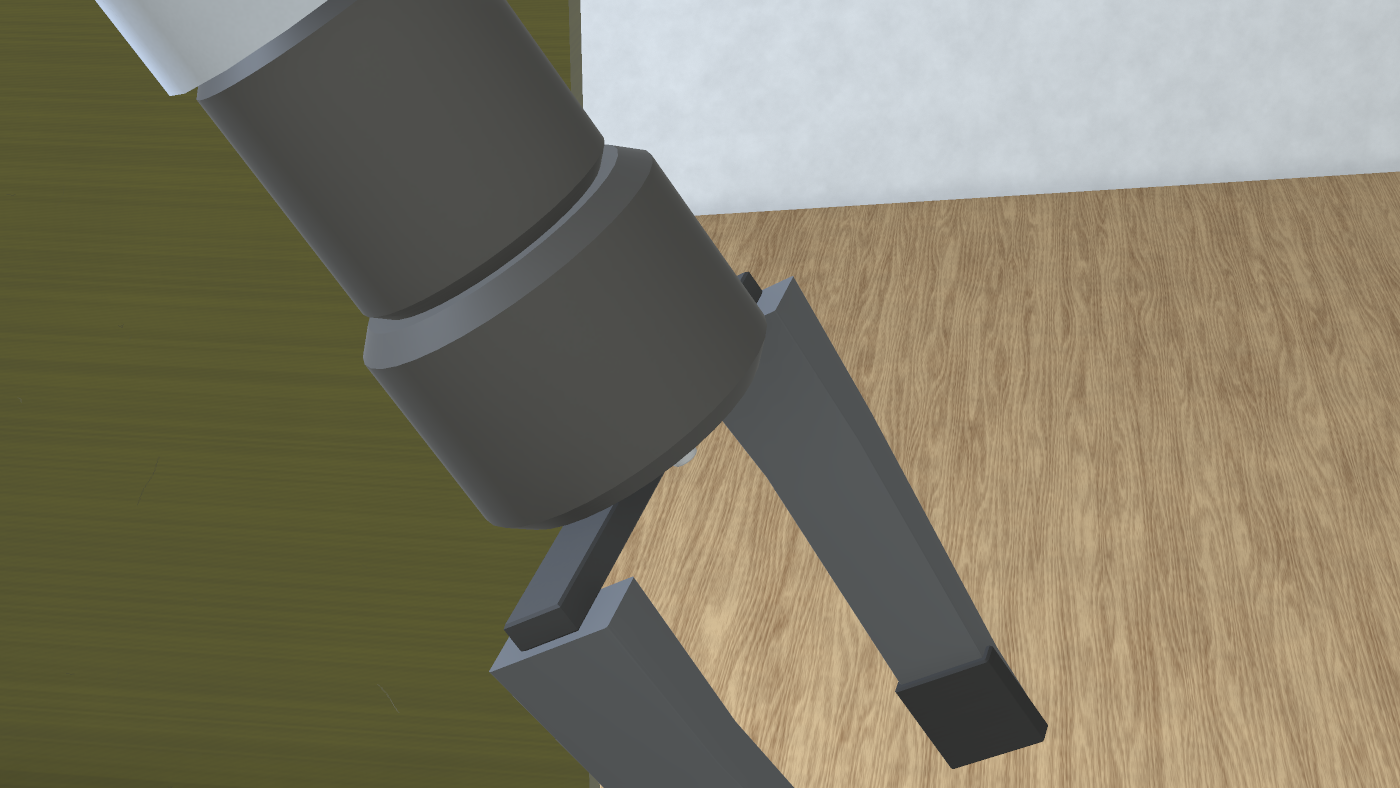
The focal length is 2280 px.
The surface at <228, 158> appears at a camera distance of 77.0 cm.
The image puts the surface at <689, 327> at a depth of 39.1 cm.
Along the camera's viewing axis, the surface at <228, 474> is 81.5 cm out.
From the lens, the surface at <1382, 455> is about 286.1 cm away.
